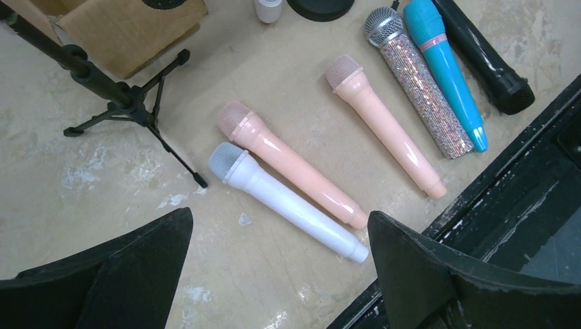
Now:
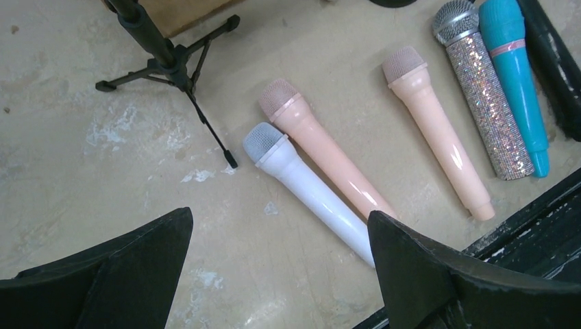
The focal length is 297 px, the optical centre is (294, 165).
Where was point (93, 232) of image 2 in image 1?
hidden
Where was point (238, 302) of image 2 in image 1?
[228, 311]
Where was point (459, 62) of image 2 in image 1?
[393, 61]
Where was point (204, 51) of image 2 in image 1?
[160, 86]
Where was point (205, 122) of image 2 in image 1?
[170, 151]
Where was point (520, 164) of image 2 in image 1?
[460, 142]
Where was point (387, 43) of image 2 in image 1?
[327, 53]
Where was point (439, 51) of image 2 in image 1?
[374, 53]
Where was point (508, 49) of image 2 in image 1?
[433, 44]
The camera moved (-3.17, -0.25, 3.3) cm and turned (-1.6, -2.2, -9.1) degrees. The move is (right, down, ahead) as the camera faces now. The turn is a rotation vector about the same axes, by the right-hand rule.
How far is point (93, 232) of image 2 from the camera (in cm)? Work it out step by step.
Same point in image 1: hidden, so can't triangulate
Estimated depth ≈ 34.1 cm
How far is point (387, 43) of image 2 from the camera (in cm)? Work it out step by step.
Same point in image 1: (327, 53)
Lens distortion: small
With the camera's turn undone = (327, 53) rotated by (1.6, 2.2, 9.1) degrees = (357, 50)
Shift in x = 357 - 387 = -30 px
Pixels from centre = 357 - 294 = 63 px
Depth = (focal length × move right - pixels from centre × move ahead) / shift = (297 × (-3.17) - 63 × 3.3) / (-30) = (-941.49 - 207.9) / (-30) = -1149.39 / (-30) = 38.3 cm
